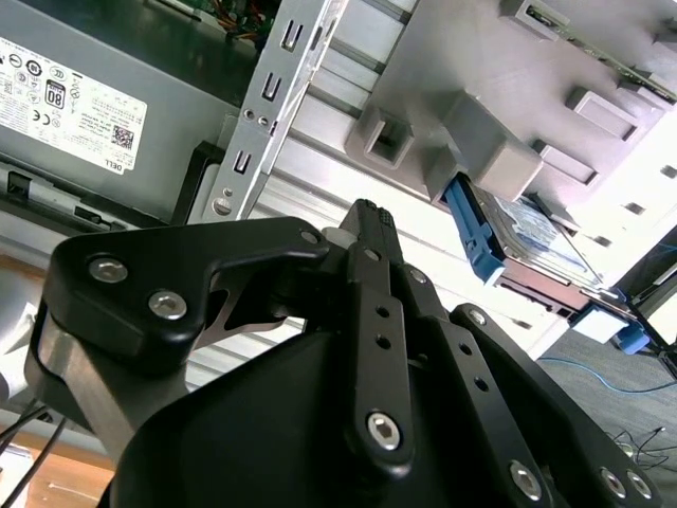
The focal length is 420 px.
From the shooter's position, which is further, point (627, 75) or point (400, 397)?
point (627, 75)

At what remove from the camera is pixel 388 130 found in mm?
335

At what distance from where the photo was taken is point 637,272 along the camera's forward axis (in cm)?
134.1

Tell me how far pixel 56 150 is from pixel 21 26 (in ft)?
0.183

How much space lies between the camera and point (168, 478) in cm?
5.2

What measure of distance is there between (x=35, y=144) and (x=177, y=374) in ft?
0.655

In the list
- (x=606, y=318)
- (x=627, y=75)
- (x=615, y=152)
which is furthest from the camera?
(x=615, y=152)

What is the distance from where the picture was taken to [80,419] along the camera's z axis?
3.24 inches

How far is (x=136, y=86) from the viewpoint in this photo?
0.194 metres

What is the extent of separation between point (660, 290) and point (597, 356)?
413 mm

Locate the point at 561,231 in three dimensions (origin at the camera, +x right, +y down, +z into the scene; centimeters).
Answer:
(17.6, -1.6, 32.7)

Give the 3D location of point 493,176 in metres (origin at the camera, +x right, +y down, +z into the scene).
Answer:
(0.083, -0.040, 0.221)

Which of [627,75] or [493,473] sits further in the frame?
[627,75]

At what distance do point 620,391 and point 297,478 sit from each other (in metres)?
2.035

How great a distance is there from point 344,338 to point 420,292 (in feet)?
0.124

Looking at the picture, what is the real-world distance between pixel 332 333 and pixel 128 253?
0.146 ft

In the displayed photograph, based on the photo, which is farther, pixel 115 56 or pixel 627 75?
pixel 627 75

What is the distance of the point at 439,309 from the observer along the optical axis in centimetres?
11.4

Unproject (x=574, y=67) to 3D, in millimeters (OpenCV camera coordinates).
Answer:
(181, -141, 315)

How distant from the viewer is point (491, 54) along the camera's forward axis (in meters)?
0.315

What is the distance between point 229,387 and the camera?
0.225 ft

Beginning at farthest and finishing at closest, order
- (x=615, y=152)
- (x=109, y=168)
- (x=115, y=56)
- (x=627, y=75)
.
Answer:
(x=615, y=152) → (x=627, y=75) → (x=109, y=168) → (x=115, y=56)

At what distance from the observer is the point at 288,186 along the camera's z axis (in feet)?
1.273
